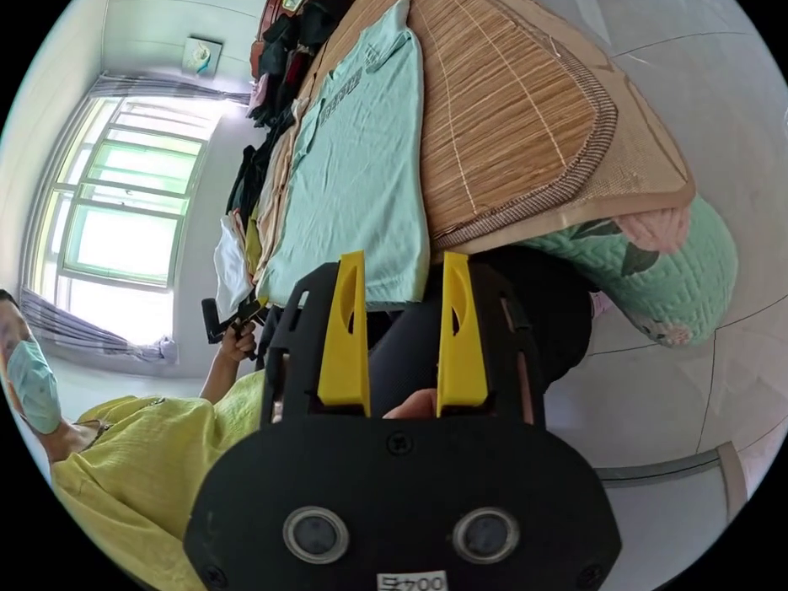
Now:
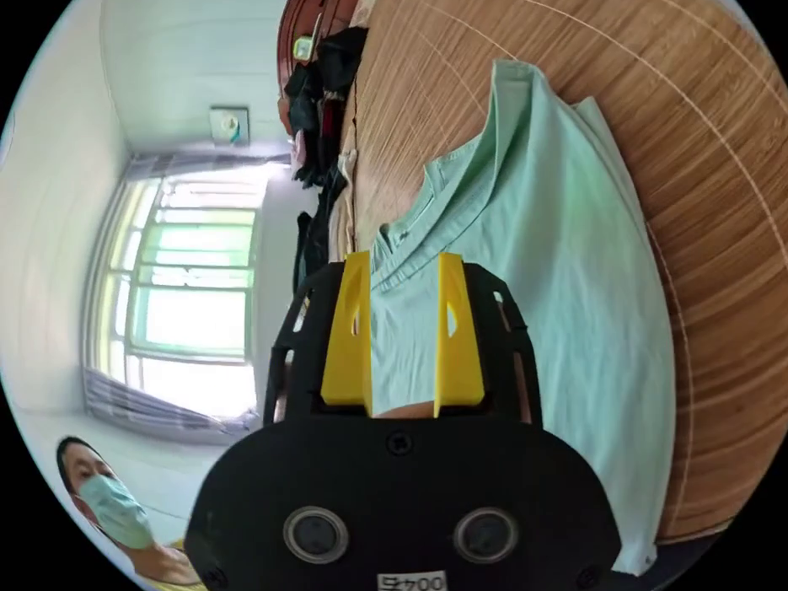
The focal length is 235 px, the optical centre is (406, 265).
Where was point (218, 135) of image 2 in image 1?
[188, 63]
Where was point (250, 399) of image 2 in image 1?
[167, 326]
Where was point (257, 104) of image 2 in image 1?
[232, 42]
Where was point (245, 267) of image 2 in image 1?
[182, 195]
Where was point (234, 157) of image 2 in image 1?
[196, 87]
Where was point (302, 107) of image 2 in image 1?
[275, 53]
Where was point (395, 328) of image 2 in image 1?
[301, 208]
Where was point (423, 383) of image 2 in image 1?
[308, 226]
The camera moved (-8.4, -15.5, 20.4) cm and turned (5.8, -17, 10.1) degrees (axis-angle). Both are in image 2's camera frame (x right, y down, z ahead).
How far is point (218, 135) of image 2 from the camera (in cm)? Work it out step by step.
Same point in image 1: (188, 63)
Lens distortion: too large to triangulate
Depth by eye ≈ 191.5 cm
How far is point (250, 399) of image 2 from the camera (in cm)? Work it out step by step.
Same point in image 1: (167, 326)
Lens distortion: too large to triangulate
Depth by eye ≈ 163.8 cm
